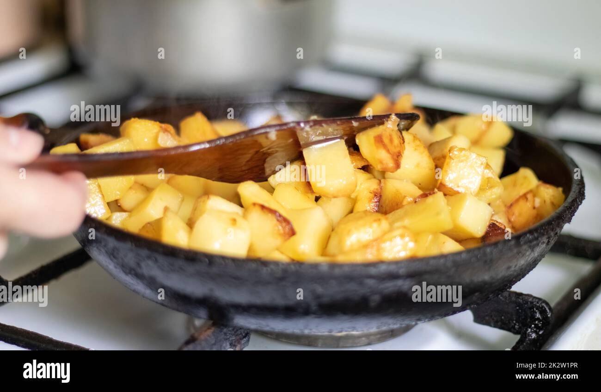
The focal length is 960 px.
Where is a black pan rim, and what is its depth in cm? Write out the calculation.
Position in the image: (361, 266)
Edge pixels: (83, 223), (574, 212)
Size in the image = √((574 - 83)² + (223 - 212)²) = 491 px
Real size ≈ 22.8 cm
Distance = focal length × real size / size in the image = 960 × 22.8 / 491 = 44.6 cm
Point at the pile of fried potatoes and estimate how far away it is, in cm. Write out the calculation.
Position in the image: (332, 202)
Edge pixels: (90, 195), (559, 192)
Size in the image = √((559 - 90)² + (195 - 192)²) = 469 px
Real size ≈ 26.4 cm
Distance = focal length × real size / size in the image = 960 × 26.4 / 469 = 54.0 cm
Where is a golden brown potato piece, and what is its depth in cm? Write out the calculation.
Position in the image: (383, 248)
Edge pixels: (334, 260), (414, 239)
Size in the image = √((414 - 334)² + (260 - 239)²) = 83 px
Real size ≈ 4.1 cm
Distance = focal length × real size / size in the image = 960 × 4.1 / 83 = 47.4 cm
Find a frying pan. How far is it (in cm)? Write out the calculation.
Position in the image: (325, 281)
Edge pixels: (90, 255), (556, 237)
Size in the image = √((556 - 90)² + (255 - 237)²) = 466 px
Real size ≈ 22.5 cm
Distance = focal length × real size / size in the image = 960 × 22.5 / 466 = 46.4 cm
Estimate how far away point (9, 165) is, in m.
0.439
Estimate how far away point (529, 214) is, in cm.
55.5
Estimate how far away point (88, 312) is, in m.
0.584
